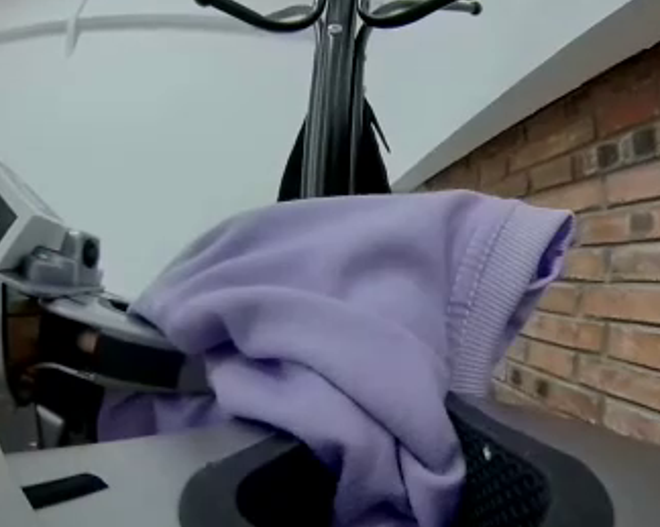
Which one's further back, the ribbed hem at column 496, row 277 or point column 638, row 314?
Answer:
Point column 638, row 314
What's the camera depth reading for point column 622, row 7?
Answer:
Roughly 170 mm
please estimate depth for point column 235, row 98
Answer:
Roughly 1133 mm
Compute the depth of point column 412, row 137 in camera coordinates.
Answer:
Roughly 785 mm
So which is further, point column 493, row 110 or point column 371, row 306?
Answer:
Point column 493, row 110
